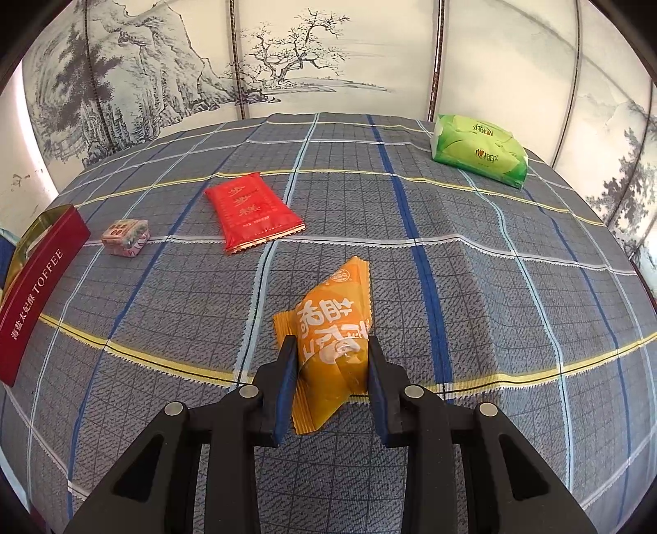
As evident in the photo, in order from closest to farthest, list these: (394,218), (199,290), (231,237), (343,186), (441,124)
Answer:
(199,290), (231,237), (394,218), (343,186), (441,124)

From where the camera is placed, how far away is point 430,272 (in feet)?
0.534

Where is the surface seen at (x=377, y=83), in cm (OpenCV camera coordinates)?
(11.6, -46.8, 46.6)

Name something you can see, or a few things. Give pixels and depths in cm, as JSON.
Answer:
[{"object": "green tissue pack", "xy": [478, 150], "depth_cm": 24.4}, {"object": "orange snack packet", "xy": [333, 329], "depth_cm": 10.0}, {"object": "small pink wrapped block", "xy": [125, 237], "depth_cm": 16.4}, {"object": "red packet", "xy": [251, 210], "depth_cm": 19.1}]

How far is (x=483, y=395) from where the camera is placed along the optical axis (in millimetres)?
107

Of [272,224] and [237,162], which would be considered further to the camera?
[237,162]

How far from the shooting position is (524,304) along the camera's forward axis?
144 mm

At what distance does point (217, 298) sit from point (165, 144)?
475 mm

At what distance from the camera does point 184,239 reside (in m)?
0.189

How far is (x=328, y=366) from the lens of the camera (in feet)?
0.306

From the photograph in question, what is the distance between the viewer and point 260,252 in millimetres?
176

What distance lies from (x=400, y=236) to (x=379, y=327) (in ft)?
0.266

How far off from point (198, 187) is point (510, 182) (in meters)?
0.389

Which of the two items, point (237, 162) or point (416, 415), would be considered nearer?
point (416, 415)

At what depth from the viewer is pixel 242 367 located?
0.401 feet

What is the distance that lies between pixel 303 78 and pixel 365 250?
558 millimetres

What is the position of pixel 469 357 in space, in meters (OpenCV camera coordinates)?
(0.079, 0.045, 0.122)

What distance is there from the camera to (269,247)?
180 millimetres
